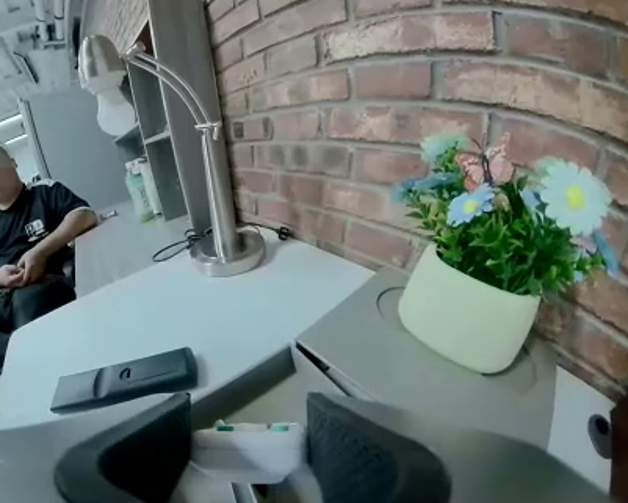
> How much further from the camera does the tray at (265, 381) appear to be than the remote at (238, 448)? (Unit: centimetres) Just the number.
14.9
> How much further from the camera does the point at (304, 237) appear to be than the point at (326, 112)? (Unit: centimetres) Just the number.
13.9
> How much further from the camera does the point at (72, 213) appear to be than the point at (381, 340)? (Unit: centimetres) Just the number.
42.4
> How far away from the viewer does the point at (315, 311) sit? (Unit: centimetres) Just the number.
32.5
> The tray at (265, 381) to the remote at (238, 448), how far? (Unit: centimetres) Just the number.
16.3
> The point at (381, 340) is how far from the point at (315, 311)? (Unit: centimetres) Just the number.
12.1
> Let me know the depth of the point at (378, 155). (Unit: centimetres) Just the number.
34.7
